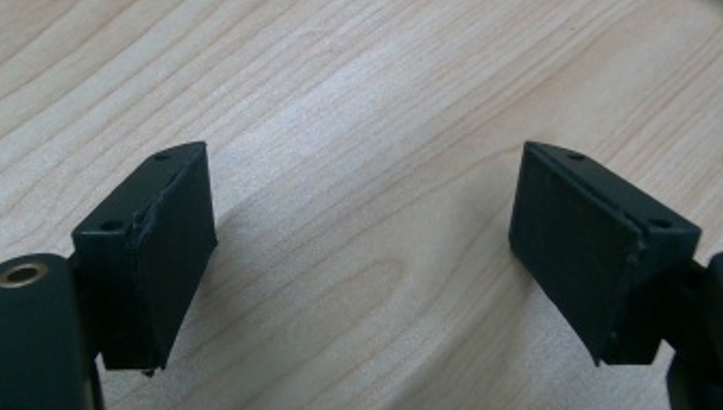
If I'm looking through this camera, how far away is the spot at (x=63, y=125) in inches?
=> approximately 4.3 in
Can you estimate how far the spot at (x=518, y=91) is from the spot at (x=3, y=179) in inches?
=> approximately 5.1 in
Which sits further from the lens, the spot at (x=3, y=179) or the spot at (x=518, y=91)?
=> the spot at (x=518, y=91)
Is the spot at (x=526, y=129) at less than 8 in from the camera? Write 1 for yes and 0 for no.
=> 1
How far away from the viewer does the spot at (x=9, y=24) sit in inches?
=> approximately 4.7 in
Give me the range from the camera to the spot at (x=451, y=217). In inches, please.
=> approximately 4.3 in
Can you estimate how far the spot at (x=9, y=24) is from the spot at (x=63, y=125) in inches?
=> approximately 1.5 in
How far does the camera sit from the spot at (x=46, y=153) in inches?
=> approximately 4.2 in
